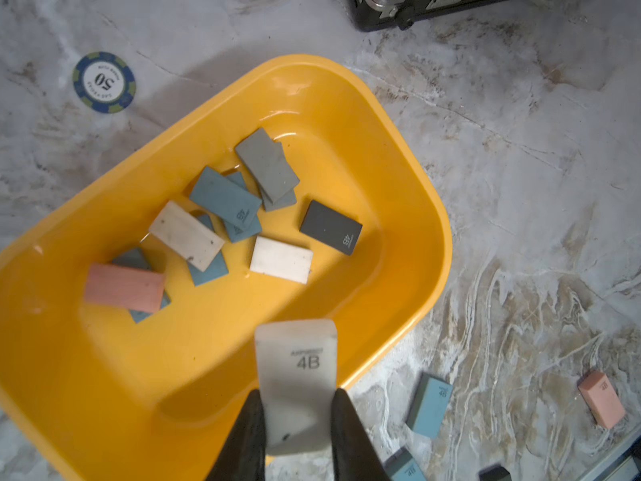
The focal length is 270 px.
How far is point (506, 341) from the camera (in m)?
0.25
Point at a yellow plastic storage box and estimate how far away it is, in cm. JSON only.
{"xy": [398, 188], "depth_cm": 18.3}
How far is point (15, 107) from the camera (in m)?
0.18
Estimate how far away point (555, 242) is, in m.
0.26
